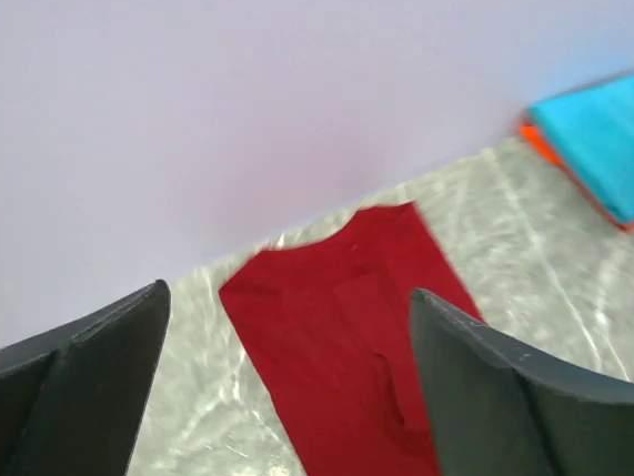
- How far do you reckon the orange t-shirt at 537,142 is from the teal t-shirt at 606,137?
- 8.7 cm
- Please compare the orange t-shirt at 537,142 and the spot at 361,149 and say which is nearer to the camera.
- Pretty sure it's the spot at 361,149.
- distance camera the spot at 54,353
- About 8.3 cm from the camera.
- How far is the teal t-shirt at 606,137 from me, looking through this camera?
- 61.1 cm or so.
- Of the two, the spot at 174,322 and the spot at 366,22, which one is farther back?
- It's the spot at 174,322.
- Distance between the spot at 54,353 and the spot at 361,149 please
- 44.4 cm
- What's the distance from my viewpoint to the spot at 287,41?
- I'd estimate 33.1 cm.
- Find the depth of the spot at 452,57.
- Close to 44.7 cm.
